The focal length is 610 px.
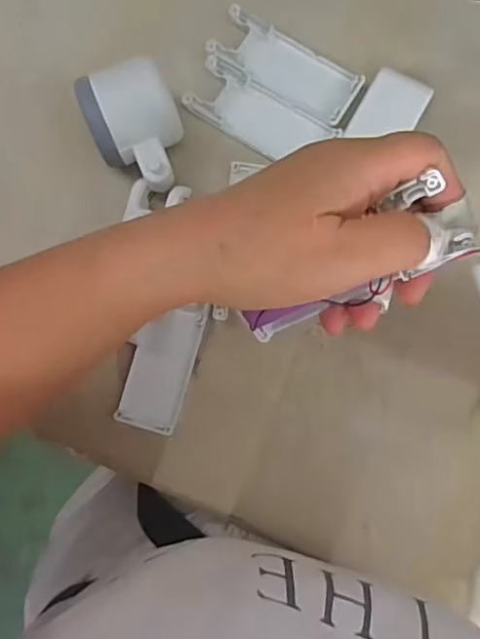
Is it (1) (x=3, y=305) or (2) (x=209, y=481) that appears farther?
(2) (x=209, y=481)

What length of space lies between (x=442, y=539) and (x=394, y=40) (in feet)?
1.075

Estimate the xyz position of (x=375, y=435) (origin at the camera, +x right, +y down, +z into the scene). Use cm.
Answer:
(8.7, 7.5, 39.9)

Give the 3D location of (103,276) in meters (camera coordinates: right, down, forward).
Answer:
(-0.052, -0.016, 0.232)

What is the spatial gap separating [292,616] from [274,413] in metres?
0.167

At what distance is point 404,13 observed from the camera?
415 mm

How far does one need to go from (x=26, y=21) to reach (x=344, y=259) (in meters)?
0.334

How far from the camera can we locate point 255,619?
0.238 metres

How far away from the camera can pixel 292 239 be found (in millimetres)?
216

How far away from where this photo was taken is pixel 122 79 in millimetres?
366

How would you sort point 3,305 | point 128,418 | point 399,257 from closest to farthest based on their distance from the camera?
point 399,257
point 3,305
point 128,418

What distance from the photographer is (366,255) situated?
21.4 centimetres

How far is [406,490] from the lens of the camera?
393 millimetres

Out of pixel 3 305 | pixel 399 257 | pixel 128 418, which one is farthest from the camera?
pixel 128 418

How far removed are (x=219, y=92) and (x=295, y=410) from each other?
0.219 metres

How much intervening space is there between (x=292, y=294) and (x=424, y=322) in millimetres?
205

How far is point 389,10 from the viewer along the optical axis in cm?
41.6

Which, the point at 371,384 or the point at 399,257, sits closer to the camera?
the point at 399,257

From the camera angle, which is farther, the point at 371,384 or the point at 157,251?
the point at 371,384

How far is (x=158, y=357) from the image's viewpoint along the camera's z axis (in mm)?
398

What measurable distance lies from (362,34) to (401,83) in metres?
0.047

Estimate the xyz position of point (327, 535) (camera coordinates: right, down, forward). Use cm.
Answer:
(5.5, 13.6, 39.1)

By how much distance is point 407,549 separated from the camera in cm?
38.5
